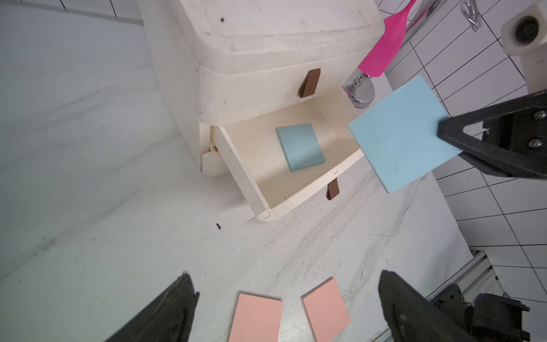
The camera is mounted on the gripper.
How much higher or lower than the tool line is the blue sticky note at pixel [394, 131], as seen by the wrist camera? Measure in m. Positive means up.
+0.041
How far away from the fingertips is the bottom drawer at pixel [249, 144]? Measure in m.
0.234
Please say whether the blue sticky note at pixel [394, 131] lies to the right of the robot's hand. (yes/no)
yes
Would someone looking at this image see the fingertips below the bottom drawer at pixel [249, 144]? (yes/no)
yes
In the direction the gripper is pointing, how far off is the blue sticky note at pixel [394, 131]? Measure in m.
0.106
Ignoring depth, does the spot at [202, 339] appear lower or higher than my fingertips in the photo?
lower
